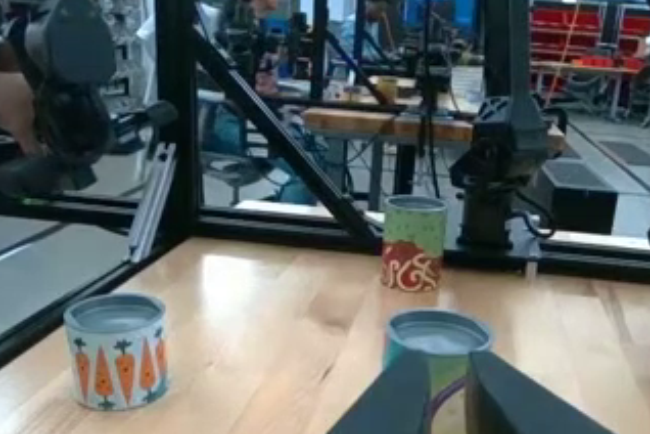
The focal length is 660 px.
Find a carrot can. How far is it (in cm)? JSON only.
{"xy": [111, 322], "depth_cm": 43.9}
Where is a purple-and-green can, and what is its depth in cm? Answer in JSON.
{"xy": [438, 332], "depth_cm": 39.1}
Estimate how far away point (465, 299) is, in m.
0.662
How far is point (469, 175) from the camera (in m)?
0.743
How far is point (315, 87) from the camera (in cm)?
220.9
